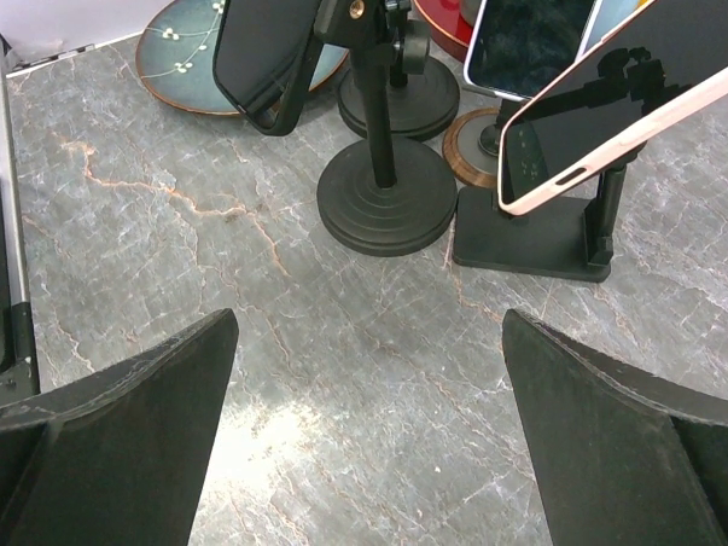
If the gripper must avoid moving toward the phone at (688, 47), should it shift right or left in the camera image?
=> Left.
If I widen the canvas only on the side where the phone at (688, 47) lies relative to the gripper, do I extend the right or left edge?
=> Right.
